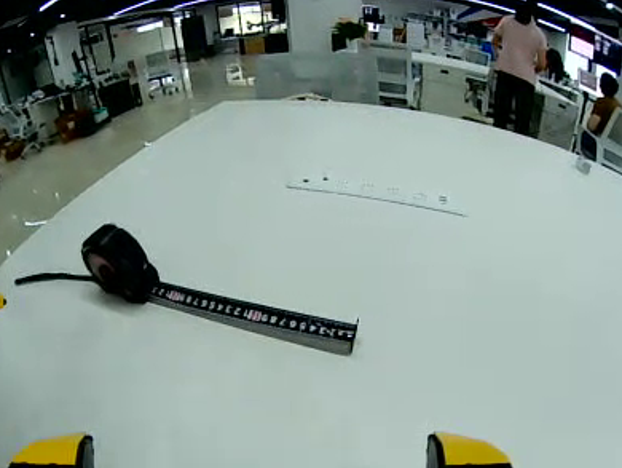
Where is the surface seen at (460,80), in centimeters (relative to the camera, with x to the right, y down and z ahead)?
(138.8, -142.5, 265.8)

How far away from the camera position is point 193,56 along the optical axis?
5409mm

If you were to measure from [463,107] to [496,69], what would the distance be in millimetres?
534

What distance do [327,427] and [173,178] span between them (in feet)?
1.76

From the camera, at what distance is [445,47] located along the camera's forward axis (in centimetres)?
464.1

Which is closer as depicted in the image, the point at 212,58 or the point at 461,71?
the point at 461,71

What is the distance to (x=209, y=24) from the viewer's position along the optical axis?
17.452 ft

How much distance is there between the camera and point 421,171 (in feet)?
2.01

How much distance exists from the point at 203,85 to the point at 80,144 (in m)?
2.42

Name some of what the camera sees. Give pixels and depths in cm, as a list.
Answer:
- tape measure (118,262): 31.5 cm

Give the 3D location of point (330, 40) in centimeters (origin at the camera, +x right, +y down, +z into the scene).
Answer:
(42.8, -325.4, 501.5)

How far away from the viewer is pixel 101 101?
13.643 feet

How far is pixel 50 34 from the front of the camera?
3833mm

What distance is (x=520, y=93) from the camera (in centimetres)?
226.8

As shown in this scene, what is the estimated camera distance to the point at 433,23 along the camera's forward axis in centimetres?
500.0

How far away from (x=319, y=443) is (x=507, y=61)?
3029 mm

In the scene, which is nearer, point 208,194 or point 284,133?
point 208,194

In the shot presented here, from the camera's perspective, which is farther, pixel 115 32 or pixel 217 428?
pixel 115 32
